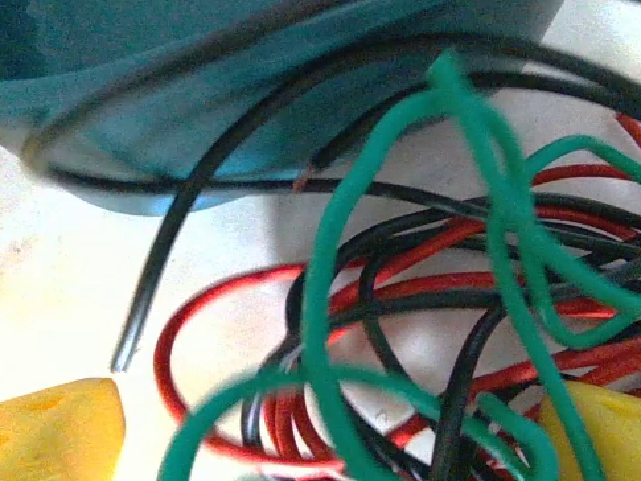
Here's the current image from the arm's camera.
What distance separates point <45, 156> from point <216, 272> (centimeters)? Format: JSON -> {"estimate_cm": 5.3}
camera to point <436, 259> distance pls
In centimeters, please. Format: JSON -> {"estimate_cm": 12.3}
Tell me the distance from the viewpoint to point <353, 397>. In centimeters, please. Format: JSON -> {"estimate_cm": 11.5}
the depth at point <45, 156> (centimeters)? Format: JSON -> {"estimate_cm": 8.4}
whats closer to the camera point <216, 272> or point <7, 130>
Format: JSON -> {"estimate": "point <7, 130>"}
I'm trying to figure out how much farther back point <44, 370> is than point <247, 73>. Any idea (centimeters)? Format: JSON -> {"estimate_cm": 4.6}
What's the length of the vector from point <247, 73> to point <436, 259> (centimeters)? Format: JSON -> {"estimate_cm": 6.7}
